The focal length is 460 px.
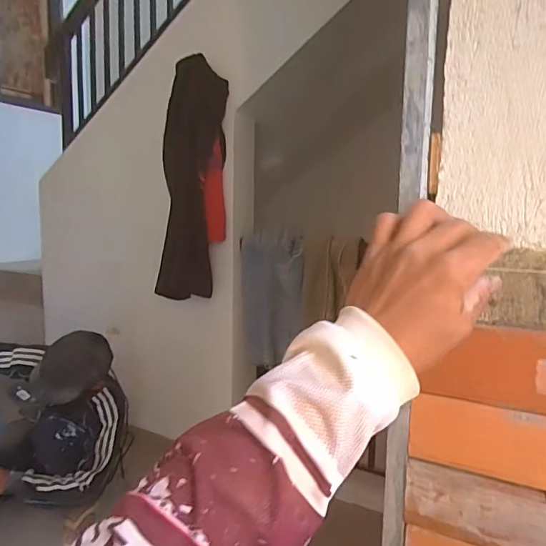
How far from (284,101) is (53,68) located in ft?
5.06

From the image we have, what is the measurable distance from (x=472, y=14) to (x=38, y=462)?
1.61 m

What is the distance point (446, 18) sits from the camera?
39.0cm

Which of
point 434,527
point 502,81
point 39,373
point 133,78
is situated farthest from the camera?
point 133,78

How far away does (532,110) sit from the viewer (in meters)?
0.36

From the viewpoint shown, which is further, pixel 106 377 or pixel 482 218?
pixel 106 377

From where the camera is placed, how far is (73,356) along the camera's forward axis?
4.493 feet

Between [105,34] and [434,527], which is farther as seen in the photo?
[105,34]

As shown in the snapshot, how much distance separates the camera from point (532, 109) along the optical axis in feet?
1.19

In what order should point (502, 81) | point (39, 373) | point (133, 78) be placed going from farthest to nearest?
point (133, 78) > point (39, 373) > point (502, 81)

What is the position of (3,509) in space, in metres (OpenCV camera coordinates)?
(-0.788, 0.694, 1.348)

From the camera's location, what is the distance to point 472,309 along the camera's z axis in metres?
0.32

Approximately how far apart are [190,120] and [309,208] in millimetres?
594

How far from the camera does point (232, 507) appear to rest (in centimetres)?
25.3

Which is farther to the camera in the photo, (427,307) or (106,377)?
(106,377)

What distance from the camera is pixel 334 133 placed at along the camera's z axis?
1785mm

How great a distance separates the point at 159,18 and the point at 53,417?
1521mm

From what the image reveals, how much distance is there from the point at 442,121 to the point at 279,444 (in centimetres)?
30.2

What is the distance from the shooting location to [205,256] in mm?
1709

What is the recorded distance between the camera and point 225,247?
67.06 inches

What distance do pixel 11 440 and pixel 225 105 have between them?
130.1 cm

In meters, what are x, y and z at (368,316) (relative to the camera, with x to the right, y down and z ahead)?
(0.063, 0.029, 0.305)

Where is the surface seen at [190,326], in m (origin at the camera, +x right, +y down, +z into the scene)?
(-0.423, 0.273, 2.356)
